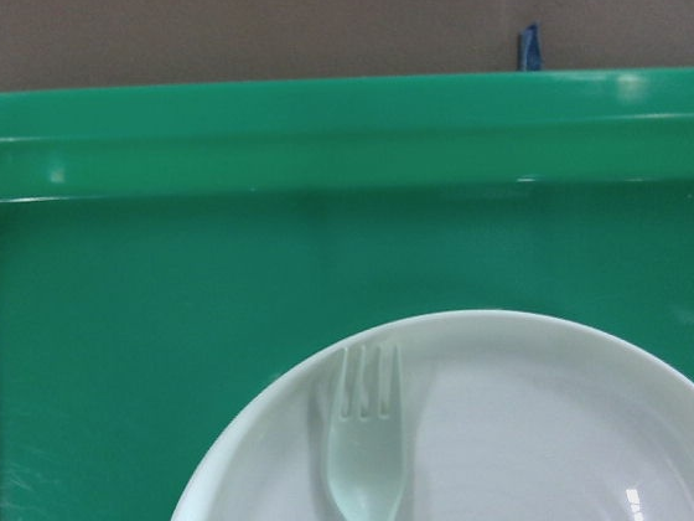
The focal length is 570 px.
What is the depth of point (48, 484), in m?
0.184
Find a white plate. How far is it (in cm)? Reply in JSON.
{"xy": [565, 453], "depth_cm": 17.3}
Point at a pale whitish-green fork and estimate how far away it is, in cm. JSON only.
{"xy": [364, 468], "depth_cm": 17.4}
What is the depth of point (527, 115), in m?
0.150
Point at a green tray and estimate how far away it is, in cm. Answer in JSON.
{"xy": [146, 251], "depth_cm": 18.4}
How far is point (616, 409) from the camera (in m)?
0.172
